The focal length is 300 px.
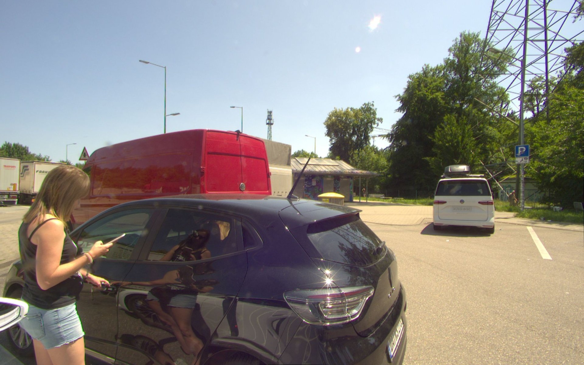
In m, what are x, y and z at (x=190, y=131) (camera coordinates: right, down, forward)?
(-1.77, -0.94, 5.18)

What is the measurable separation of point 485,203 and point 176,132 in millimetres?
9471

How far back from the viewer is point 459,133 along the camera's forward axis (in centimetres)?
3179

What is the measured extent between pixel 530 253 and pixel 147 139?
893 cm

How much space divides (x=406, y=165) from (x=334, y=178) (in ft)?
86.6

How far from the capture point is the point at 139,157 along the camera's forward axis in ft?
19.9

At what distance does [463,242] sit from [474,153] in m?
28.2

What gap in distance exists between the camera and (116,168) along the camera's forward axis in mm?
6621

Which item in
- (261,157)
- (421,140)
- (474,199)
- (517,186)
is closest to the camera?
(261,157)

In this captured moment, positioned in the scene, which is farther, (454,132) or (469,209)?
(454,132)

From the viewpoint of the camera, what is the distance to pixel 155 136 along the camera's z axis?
227 inches

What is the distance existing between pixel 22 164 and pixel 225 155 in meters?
29.6

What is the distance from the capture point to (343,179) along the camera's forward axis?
99.3 ft

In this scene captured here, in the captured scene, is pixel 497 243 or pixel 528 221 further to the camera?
pixel 528 221

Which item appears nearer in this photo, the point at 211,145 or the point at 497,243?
the point at 211,145

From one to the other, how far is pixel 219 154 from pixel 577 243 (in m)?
10.0

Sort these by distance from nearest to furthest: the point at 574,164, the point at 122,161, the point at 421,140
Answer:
the point at 122,161 < the point at 574,164 < the point at 421,140

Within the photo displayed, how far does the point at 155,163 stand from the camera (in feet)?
18.6

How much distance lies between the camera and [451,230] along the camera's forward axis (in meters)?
11.2

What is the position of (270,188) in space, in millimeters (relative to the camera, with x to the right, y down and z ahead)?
(-447, 2, 6238)

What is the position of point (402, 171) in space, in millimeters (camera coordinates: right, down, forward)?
(18807, -2714, 50925)

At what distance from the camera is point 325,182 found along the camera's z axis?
29912 mm

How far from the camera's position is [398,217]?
16.4 m
